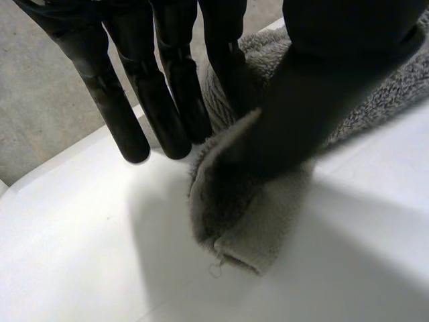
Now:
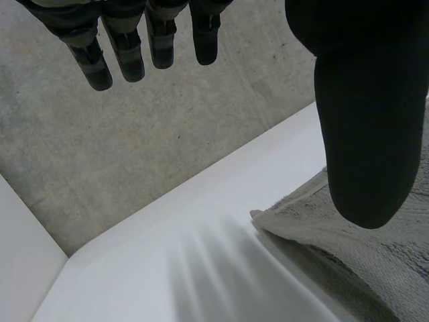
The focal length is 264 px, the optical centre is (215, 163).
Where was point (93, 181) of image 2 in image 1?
[29, 101]
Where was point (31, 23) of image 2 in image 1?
out of view
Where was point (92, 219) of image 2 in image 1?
[33, 145]
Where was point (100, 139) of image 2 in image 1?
[31, 49]
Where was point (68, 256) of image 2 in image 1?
[8, 185]
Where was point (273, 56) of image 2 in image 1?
out of view
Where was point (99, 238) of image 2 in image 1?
[44, 165]
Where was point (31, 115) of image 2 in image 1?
out of view
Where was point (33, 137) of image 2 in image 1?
out of view
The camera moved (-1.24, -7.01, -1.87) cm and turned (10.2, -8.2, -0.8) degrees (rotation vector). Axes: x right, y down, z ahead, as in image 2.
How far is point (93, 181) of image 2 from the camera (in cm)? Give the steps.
Same point in image 1: (29, 101)
Lens distortion: small
With the camera's turn undone = (29, 101) rotated by (-10.2, 8.2, 0.8) degrees = (85, 150)
Disparity in y = 150 − 181 = -31 px
Pixels from centre = 150 − 163 = -13 px
Depth = (focal length × move down − pixels from centre × move ahead) ÷ disparity = (264 × (-7.01) − (-13) × (-1.87)) ÷ (-31) = (-1850.64 − 24.31) ÷ (-31) = -1874.95 ÷ (-31) = 60.5 cm
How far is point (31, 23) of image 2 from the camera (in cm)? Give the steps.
Same point in image 1: out of view, so can't triangulate
Estimated depth ≈ 52.6 cm
